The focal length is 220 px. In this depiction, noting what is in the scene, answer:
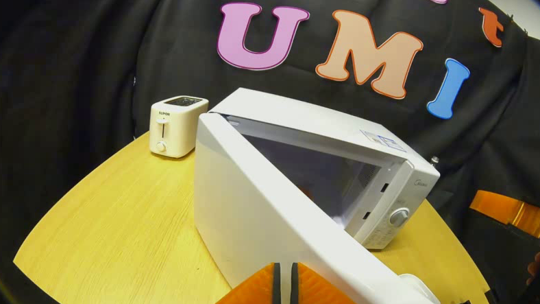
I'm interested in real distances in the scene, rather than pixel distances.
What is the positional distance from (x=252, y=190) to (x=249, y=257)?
8.4 cm

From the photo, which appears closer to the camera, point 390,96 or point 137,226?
point 137,226

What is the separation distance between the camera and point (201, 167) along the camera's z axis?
11.22 inches

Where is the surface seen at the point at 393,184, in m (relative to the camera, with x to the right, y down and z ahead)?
(0.205, 0.057, 0.319)

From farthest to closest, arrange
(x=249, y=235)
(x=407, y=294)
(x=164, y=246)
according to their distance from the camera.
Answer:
(x=164, y=246) → (x=249, y=235) → (x=407, y=294)

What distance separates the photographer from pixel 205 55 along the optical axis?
2.366 ft

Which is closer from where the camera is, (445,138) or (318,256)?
(318,256)

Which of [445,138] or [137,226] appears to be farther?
[445,138]

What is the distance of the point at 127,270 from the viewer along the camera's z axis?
24.1 cm

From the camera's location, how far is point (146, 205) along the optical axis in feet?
1.291

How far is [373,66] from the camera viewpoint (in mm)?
640

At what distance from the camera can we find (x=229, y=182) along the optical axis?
0.210 meters

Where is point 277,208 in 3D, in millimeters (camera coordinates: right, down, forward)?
(5, 44, 147)

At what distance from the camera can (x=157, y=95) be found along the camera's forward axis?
775mm

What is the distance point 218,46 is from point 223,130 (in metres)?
0.628

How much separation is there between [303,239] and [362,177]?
303 mm

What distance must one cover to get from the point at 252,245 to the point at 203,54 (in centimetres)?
77.8

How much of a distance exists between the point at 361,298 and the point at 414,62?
0.856 meters

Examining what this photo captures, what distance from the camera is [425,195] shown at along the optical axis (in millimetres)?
317

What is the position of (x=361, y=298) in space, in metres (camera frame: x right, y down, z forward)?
(0.049, 0.089, 0.085)

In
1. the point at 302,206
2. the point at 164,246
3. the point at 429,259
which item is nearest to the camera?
the point at 302,206

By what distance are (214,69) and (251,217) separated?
0.725 meters

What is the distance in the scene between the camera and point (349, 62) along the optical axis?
0.648 m
